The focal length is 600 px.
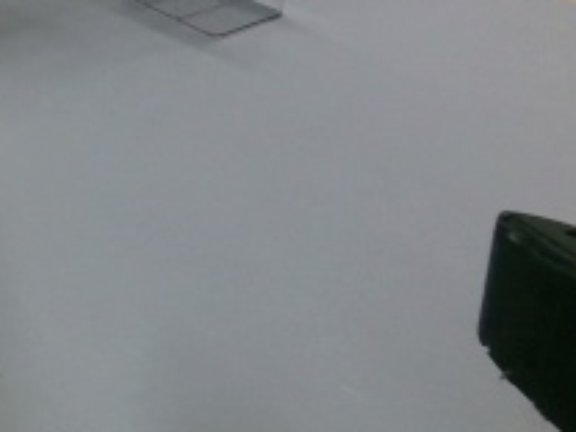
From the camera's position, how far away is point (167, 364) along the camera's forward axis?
181 millimetres

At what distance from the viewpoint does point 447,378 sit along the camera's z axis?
18.3cm

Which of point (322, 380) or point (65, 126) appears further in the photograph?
point (65, 126)

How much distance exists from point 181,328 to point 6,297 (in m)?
0.065

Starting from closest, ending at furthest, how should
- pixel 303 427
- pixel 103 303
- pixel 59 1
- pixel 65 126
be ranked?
pixel 303 427 < pixel 103 303 < pixel 65 126 < pixel 59 1

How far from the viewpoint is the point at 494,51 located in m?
0.353

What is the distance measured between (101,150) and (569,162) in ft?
0.653

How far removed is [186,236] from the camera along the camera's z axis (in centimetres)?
22.8

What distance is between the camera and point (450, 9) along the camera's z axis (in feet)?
1.307

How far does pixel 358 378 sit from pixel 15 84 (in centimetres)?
25.9

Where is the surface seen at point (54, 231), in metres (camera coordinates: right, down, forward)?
(-0.093, 0.006, 0.227)

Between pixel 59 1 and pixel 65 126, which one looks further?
pixel 59 1

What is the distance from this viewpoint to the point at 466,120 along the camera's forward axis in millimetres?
296

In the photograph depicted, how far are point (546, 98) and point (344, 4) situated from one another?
156 millimetres

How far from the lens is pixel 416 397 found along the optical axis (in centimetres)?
17.8

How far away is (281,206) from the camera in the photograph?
0.243m

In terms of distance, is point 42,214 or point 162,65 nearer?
point 42,214

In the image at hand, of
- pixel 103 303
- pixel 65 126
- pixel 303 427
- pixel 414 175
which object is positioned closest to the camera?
pixel 303 427

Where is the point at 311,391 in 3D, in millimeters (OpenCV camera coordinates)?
(6, 50, 177)

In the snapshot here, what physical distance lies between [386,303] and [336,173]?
0.074 meters

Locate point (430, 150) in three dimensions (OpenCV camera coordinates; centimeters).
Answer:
(5.9, -2.8, 27.5)

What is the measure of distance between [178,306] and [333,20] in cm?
25.3

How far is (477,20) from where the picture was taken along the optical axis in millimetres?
385
